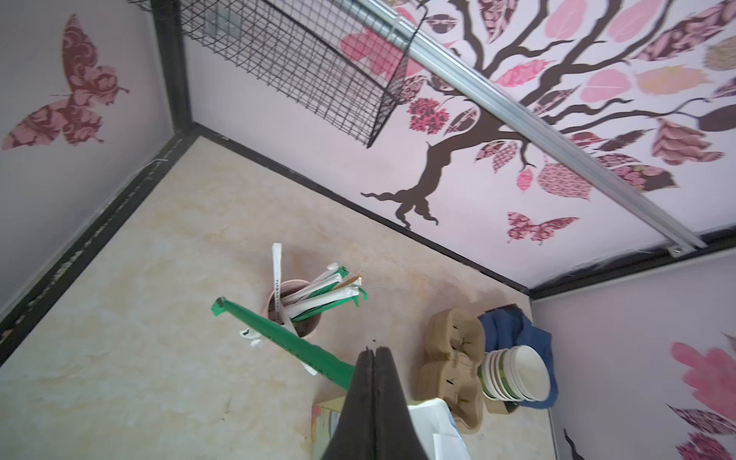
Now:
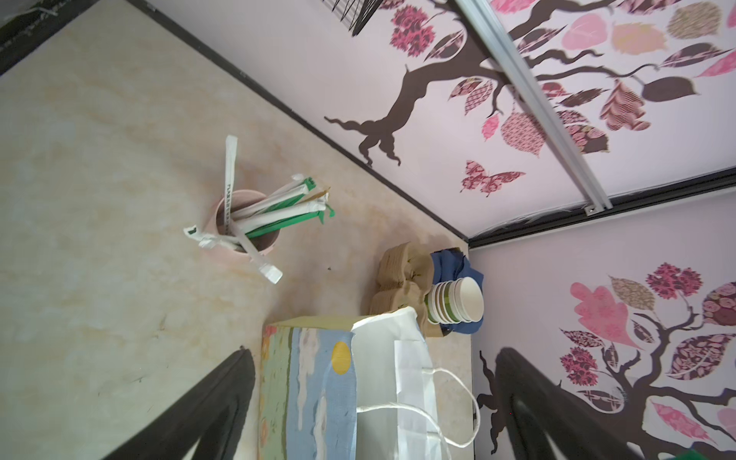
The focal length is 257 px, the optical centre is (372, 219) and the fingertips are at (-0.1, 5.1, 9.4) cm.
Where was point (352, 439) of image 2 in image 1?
out of view
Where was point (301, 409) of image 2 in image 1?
out of view
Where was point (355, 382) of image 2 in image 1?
out of view
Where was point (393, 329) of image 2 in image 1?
[432, 420]
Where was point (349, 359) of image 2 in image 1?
out of view
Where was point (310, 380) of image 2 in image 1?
out of view
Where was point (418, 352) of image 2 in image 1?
[458, 451]
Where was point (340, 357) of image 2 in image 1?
out of view
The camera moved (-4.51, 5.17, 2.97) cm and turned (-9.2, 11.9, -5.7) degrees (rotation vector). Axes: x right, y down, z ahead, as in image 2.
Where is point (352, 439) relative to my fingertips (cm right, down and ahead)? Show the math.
In image 1: out of view, so can't triangulate
Depth ≈ 22.7 cm
Right of the camera ≈ -1.7 cm
Down from the camera ≈ 18.2 cm
From the fingertips = (right, down, depth) − fingertips = (-1.7, 18.2, 22.7) − (-0.1, 5.1, 9.4) = (-1.6, 13.1, 13.3) cm
Between the fingers? no
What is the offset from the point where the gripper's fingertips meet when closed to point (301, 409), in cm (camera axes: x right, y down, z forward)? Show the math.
In image 1: out of view, so can't triangulate
Depth ≈ 29.1 cm
Right of the camera ≈ -8.0 cm
Down from the camera ≈ 20.2 cm
From the fingertips = (right, down, depth) − fingertips = (-8.0, 20.2, 29.1) − (-0.1, 5.1, 9.4) = (-7.9, 15.1, 19.7) cm
Between the fingers? no
